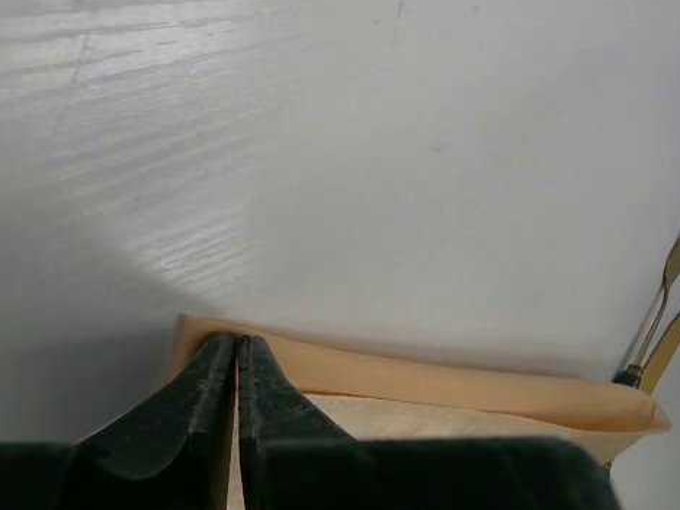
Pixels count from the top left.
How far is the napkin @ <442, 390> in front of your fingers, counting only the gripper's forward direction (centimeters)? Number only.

2.0

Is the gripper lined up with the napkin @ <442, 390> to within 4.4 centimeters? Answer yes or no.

No

